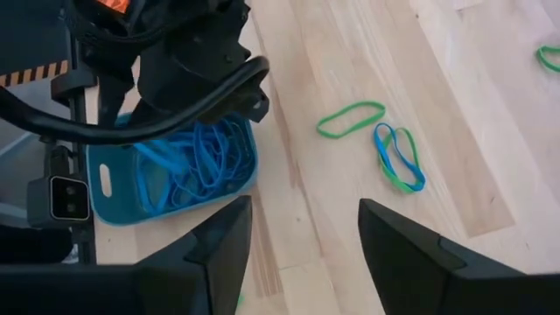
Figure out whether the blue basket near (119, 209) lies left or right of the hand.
Left
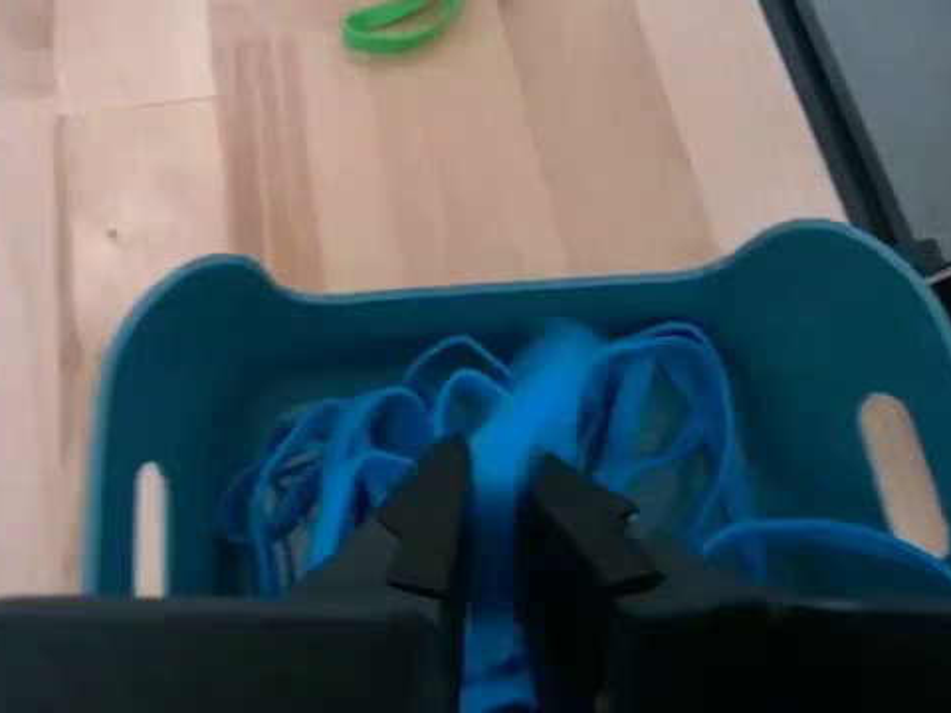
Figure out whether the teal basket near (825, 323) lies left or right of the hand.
Right
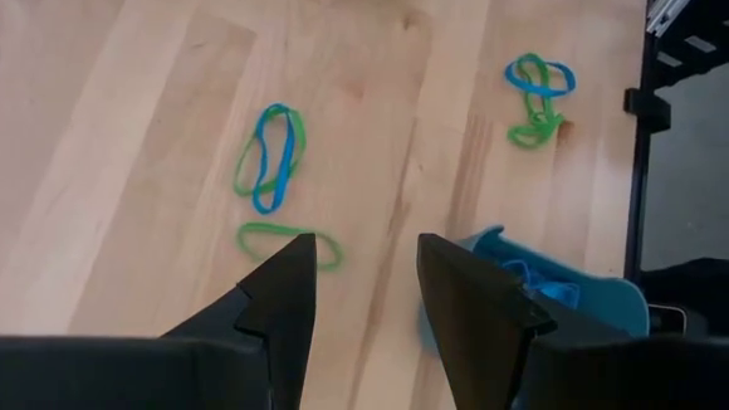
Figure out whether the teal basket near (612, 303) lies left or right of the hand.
Right
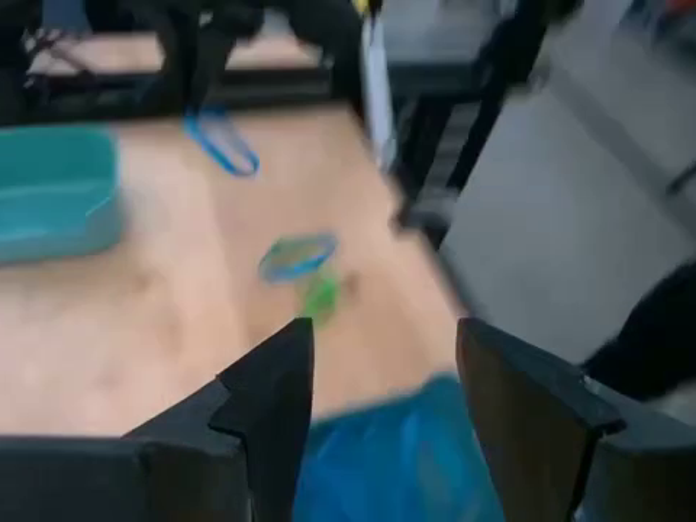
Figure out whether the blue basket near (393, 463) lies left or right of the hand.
Right
